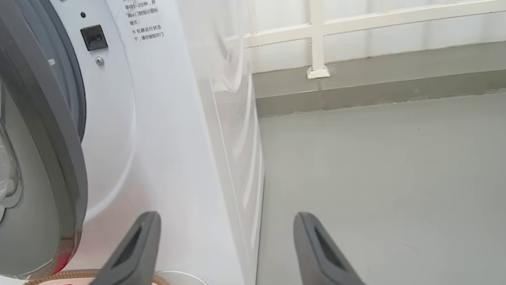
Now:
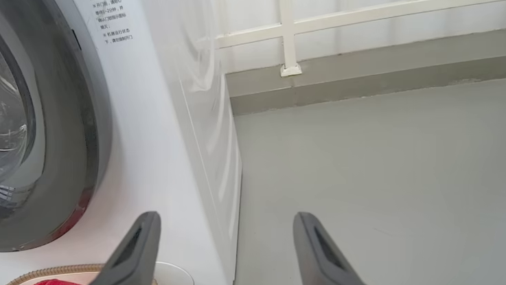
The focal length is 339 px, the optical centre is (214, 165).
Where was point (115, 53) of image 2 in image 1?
[144, 50]
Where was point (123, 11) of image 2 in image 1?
[155, 6]
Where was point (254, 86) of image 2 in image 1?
[280, 87]
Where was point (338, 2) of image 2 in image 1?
[371, 3]
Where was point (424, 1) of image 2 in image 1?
[463, 4]
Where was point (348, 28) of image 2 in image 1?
[379, 31]
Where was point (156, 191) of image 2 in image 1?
[182, 196]
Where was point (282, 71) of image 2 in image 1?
[309, 73]
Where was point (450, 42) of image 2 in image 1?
[488, 48]
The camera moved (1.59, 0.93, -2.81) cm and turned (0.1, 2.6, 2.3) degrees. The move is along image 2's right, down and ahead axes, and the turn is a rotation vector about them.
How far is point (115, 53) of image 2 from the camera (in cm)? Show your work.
In image 1: (144, 50)
Lens distortion: small
Corrected for the turn = (144, 50) rotated by (-0.1, -2.6, -2.3) degrees = (123, 53)
Parallax in x = 123 - 115 = 8 px, too small to triangulate
Depth ~ 34.6 cm
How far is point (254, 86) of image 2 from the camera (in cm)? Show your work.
In image 1: (280, 87)
Lens distortion: small
Corrected for the turn = (280, 87) rotated by (-0.1, -2.6, -2.3) degrees = (261, 86)
Parallax in x = 261 - 254 = 7 px, too small to triangulate
Depth ~ 116.9 cm
